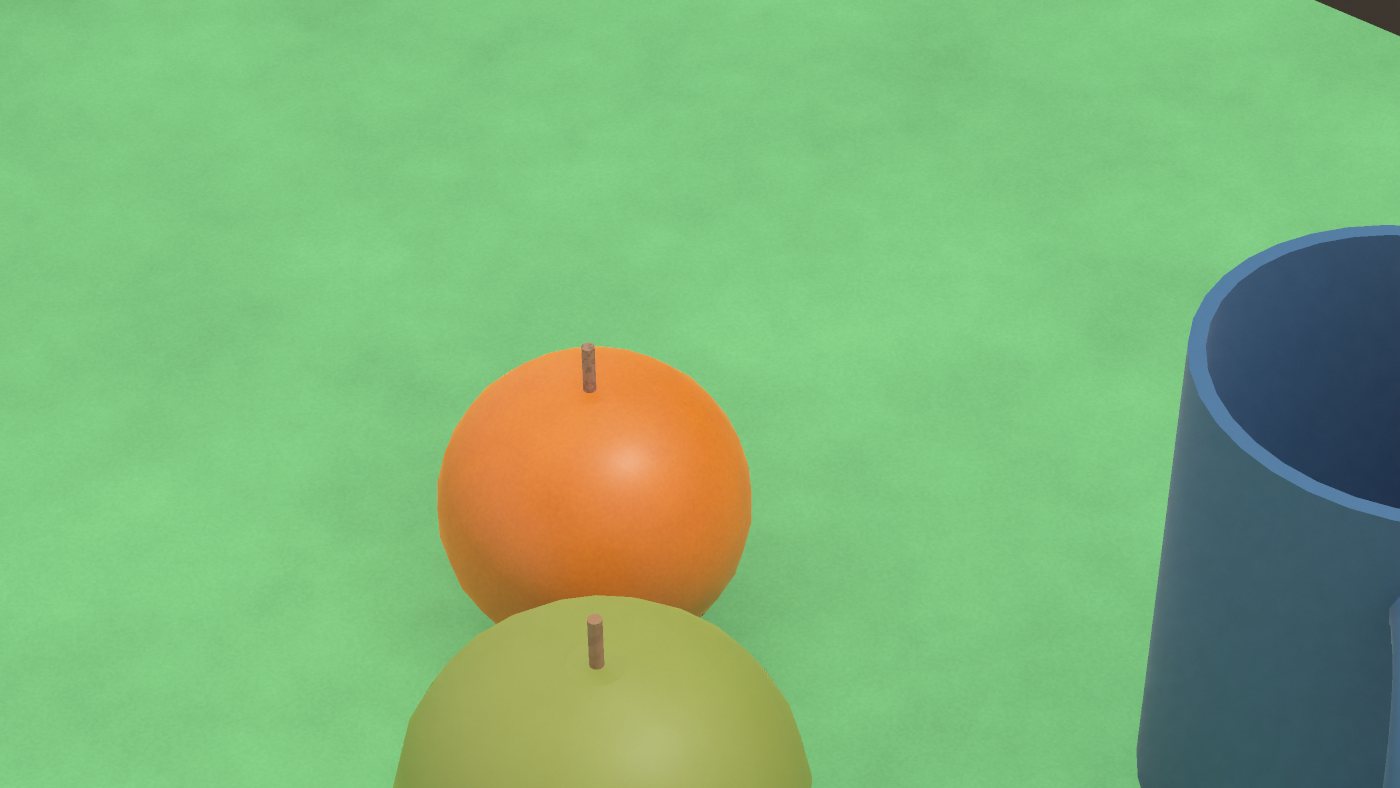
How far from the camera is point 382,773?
21.04 inches

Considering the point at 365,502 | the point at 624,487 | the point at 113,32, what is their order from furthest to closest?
1. the point at 113,32
2. the point at 365,502
3. the point at 624,487

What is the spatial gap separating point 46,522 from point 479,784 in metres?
0.172

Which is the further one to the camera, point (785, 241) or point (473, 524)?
point (785, 241)

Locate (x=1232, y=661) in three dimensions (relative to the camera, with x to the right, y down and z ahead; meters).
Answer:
(0.090, 0.045, 0.479)

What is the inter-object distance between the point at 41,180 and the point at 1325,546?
1.177 feet

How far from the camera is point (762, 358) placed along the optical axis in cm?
63.0

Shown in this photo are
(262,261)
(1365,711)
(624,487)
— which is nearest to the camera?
(1365,711)

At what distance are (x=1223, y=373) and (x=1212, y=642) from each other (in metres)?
0.050

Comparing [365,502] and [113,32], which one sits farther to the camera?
[113,32]

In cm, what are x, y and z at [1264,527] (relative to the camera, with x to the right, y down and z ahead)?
(9.1, 2.2, 45.7)

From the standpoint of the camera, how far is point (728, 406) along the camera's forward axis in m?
0.617

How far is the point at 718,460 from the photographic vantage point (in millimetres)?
534

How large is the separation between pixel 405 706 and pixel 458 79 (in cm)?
22.1

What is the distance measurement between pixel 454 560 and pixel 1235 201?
233 mm

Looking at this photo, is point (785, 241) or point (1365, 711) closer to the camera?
point (1365, 711)

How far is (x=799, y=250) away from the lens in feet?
2.170

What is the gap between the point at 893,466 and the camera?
60.1cm

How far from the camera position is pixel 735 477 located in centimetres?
53.8

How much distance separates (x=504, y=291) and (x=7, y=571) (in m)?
0.134

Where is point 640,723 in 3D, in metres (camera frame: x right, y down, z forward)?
(-0.010, 0.053, 0.455)

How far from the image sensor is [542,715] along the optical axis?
1.498ft

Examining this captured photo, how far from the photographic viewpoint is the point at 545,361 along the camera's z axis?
21.44 inches
